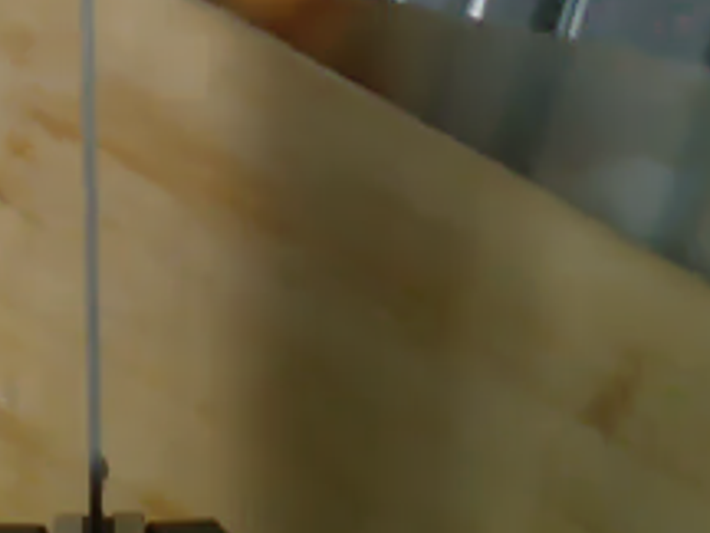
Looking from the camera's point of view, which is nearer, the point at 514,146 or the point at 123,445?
the point at 123,445

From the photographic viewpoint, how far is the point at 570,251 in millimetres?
333

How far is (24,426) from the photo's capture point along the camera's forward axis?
0.32 metres

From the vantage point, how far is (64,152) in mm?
310

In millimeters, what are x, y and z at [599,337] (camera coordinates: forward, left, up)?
(337, -52, -15)

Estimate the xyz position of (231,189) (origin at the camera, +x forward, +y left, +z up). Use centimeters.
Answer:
(31.8, 2.6, 1.6)

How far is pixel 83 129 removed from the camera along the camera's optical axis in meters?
0.31

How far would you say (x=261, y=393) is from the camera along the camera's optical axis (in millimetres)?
325

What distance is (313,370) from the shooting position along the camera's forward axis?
32.7cm

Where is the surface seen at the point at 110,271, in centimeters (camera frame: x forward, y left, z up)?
(31.5, 5.2, -0.1)

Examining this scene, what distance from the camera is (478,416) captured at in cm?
33.4

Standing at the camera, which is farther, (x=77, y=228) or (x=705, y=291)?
(x=705, y=291)

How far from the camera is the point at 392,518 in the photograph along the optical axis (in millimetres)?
334

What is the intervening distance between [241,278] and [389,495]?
0.188ft

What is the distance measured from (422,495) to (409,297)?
1.70 inches

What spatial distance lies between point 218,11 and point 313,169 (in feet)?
0.13

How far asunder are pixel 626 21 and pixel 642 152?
30 mm

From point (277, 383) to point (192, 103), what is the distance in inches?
2.49

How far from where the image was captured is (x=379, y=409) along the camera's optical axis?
0.33 metres

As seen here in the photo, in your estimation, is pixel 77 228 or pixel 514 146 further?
pixel 514 146

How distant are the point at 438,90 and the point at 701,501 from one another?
106mm
